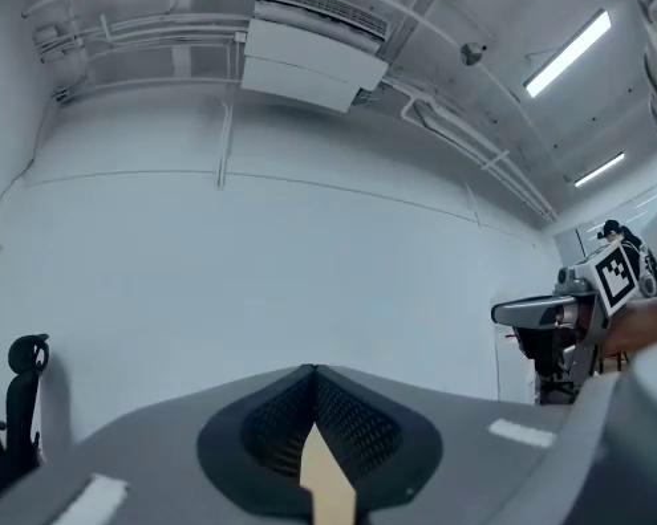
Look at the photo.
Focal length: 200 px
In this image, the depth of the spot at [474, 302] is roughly 155.2 cm.
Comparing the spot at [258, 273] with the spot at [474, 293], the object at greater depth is the spot at [474, 293].
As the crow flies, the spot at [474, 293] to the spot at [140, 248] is 238.6 cm.
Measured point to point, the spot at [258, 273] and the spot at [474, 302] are 175.9 cm apart.
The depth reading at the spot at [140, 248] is 72.7 cm.
